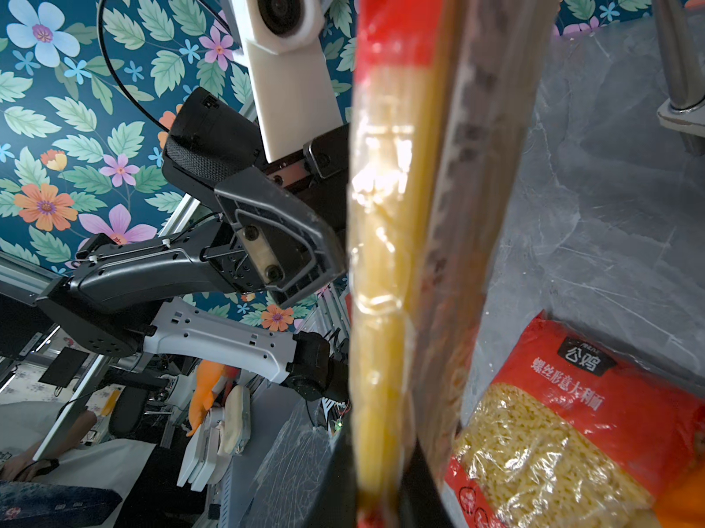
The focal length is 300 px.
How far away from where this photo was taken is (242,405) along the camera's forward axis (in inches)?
32.98

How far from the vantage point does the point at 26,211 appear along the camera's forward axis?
0.587 metres

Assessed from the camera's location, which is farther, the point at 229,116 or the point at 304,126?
the point at 229,116

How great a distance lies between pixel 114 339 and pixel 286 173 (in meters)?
0.335

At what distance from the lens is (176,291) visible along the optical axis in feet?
1.024

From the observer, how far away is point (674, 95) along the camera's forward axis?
0.886ft

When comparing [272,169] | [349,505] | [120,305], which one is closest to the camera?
[349,505]

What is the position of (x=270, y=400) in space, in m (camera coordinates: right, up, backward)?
(-0.213, -0.334, -0.800)

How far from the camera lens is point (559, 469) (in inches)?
9.51

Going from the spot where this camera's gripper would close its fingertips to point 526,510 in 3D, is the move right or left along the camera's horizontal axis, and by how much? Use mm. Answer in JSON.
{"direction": "right", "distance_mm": 142}

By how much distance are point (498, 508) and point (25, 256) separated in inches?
34.44

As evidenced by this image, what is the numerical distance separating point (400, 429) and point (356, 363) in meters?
0.016

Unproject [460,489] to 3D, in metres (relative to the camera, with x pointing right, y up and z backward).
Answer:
(0.113, -0.217, -0.306)

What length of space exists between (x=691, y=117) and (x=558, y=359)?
0.858ft

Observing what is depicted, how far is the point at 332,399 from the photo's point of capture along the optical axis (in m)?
0.538

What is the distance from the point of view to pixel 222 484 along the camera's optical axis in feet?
2.581

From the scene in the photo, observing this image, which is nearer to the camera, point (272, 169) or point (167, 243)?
point (272, 169)

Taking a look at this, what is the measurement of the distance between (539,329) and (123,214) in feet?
2.518

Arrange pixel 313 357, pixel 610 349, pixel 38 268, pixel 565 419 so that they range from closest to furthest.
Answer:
pixel 565 419
pixel 610 349
pixel 313 357
pixel 38 268

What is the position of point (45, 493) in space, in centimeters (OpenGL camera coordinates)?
(-92.0, -64.1, -96.2)

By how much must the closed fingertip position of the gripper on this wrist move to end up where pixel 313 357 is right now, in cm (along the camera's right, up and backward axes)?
(-6.8, -9.6, -40.4)

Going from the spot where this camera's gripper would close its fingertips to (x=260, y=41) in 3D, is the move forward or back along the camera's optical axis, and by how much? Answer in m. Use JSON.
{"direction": "forward", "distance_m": 0.041}

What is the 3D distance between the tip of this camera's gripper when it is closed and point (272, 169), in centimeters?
13.0

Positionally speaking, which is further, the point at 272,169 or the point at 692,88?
the point at 692,88

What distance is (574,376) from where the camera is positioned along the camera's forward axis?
0.268 m

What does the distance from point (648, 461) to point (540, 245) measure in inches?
10.55

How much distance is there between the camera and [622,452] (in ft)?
0.703
